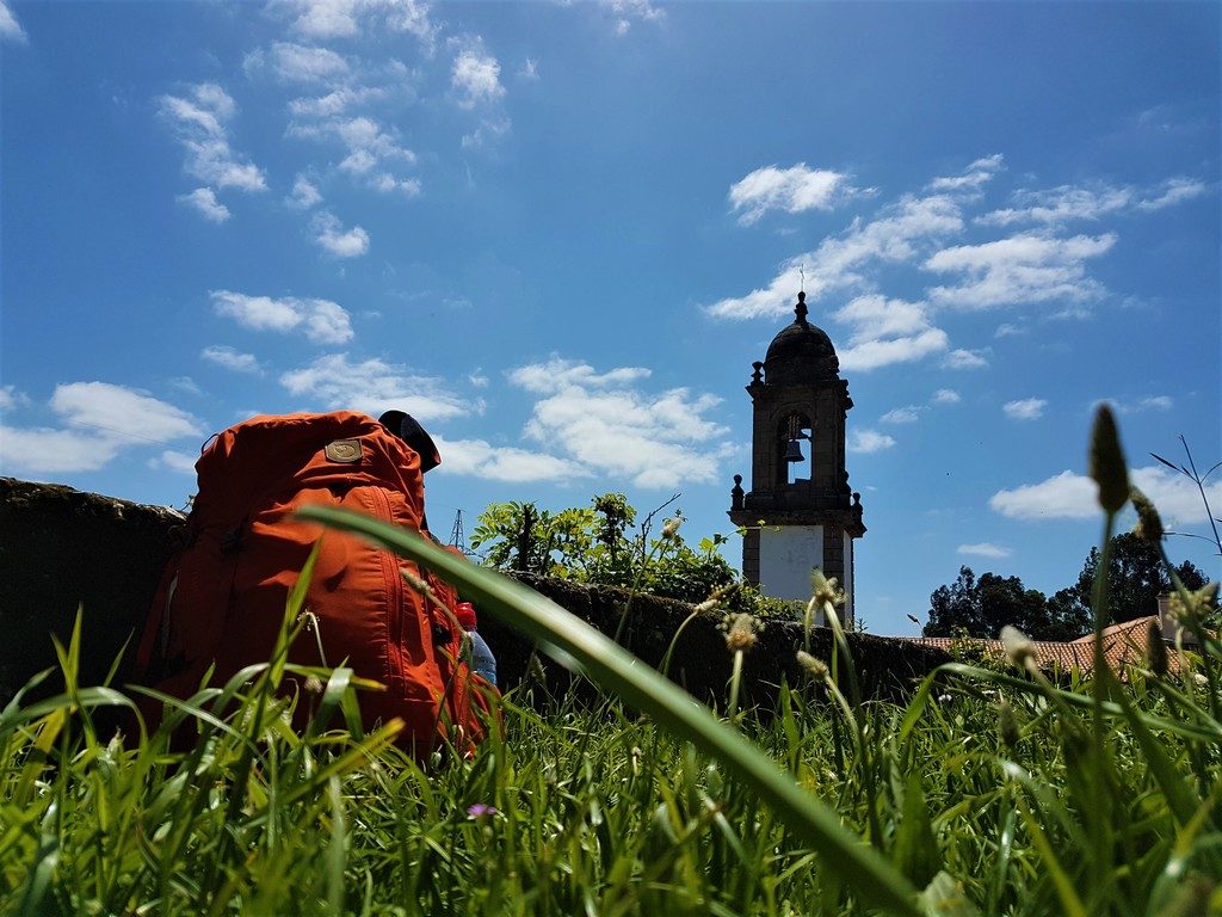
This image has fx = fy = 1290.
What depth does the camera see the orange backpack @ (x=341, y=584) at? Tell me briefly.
Around 1.97 metres.
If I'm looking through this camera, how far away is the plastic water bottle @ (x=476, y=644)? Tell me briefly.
Somewhere near 2.19 metres.
